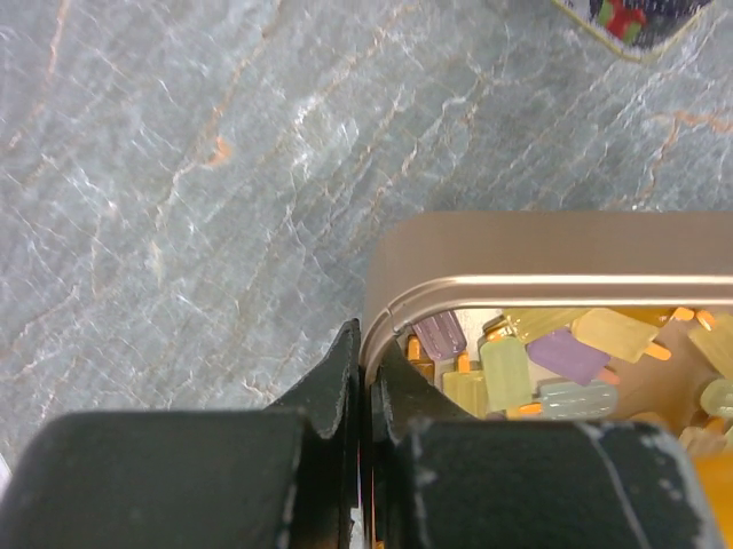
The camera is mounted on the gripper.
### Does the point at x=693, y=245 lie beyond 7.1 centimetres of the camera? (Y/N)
Y

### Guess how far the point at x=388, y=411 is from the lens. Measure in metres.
0.079 metres

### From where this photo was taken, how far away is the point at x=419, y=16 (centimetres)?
22.6 centimetres

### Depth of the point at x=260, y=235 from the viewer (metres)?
0.255 metres

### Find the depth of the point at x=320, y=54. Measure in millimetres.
239 millimetres

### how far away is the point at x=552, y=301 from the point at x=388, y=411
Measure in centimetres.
3.8 centimetres

